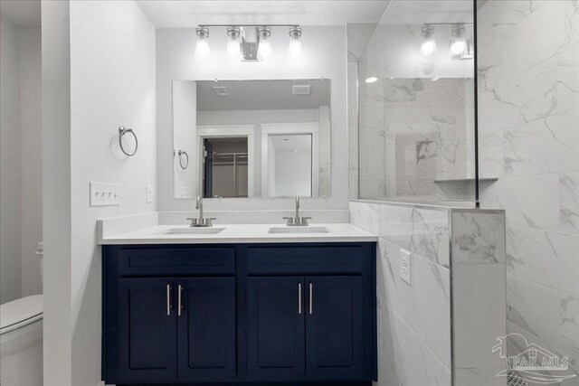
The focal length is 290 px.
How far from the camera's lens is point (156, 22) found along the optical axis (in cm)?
210

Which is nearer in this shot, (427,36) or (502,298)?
(502,298)

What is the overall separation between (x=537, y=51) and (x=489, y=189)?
26.3 inches

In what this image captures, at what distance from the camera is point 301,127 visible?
2.17 metres

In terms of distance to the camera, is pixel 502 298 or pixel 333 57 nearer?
pixel 502 298

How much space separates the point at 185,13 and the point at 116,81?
769mm

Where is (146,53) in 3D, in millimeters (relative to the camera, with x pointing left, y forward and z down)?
(999, 2020, -971)

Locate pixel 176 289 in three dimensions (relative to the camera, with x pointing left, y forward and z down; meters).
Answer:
(0.59, 1.52, 0.51)

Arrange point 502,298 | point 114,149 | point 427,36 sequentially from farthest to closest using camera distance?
point 114,149, point 427,36, point 502,298

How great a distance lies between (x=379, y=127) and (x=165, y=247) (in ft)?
4.34

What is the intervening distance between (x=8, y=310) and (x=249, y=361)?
1193 mm

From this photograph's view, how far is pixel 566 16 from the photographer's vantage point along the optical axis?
1.24m

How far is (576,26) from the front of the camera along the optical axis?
120 centimetres

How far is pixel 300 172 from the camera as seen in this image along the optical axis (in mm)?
2166

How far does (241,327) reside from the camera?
4.99 ft

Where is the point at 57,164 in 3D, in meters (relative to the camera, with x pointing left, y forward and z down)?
(1.03, 1.29, -0.13)

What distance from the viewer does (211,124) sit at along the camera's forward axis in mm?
2178

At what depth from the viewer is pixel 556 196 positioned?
1268 mm

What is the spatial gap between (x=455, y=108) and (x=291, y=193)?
1378mm

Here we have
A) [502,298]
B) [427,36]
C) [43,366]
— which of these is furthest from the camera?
[43,366]

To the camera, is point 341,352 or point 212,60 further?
point 212,60

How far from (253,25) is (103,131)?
1.28 m

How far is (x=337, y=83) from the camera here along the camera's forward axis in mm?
2178
